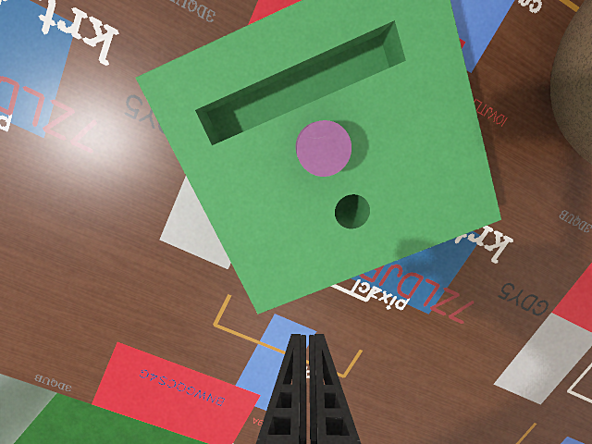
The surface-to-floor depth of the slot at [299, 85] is 1 inch.
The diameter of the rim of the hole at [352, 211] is 1 inch.
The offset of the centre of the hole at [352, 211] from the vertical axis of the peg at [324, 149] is 2 inches.
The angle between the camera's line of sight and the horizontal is 73 degrees.
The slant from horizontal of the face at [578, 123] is 79 degrees.
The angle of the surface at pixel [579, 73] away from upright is 8 degrees.
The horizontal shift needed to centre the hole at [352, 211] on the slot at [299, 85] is 3 inches.
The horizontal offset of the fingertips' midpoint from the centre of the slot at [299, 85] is 4 inches.
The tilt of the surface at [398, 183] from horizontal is 0 degrees.
